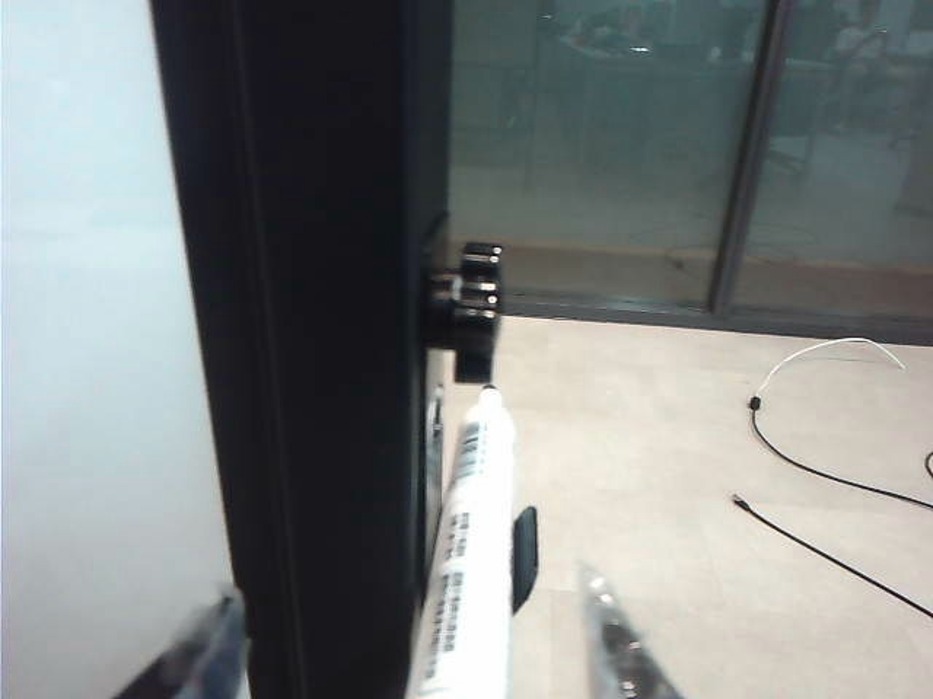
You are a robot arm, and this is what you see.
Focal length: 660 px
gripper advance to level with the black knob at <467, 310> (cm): 2
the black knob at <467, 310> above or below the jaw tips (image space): above
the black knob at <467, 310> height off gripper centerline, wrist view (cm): 4 up
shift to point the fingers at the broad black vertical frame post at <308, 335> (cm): 1 left, 4 up
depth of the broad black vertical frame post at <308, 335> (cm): 9
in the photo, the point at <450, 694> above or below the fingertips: below
